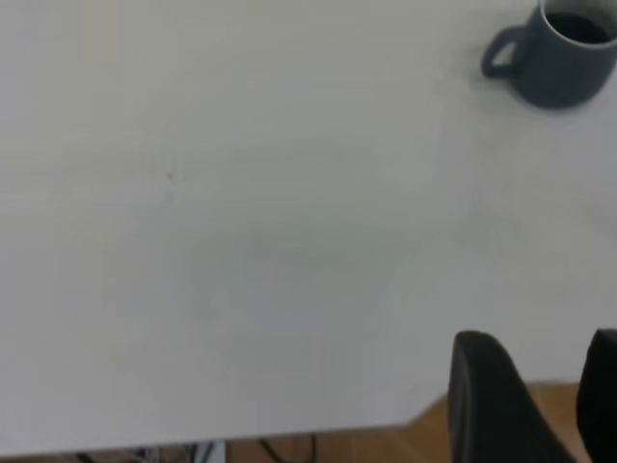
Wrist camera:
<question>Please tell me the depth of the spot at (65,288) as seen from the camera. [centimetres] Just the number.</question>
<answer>51.5</answer>
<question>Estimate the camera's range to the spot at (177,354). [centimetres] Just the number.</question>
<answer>49.0</answer>
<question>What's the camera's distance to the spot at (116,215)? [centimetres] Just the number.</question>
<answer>54.2</answer>
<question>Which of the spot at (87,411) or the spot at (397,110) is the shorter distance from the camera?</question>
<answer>spot at (87,411)</answer>
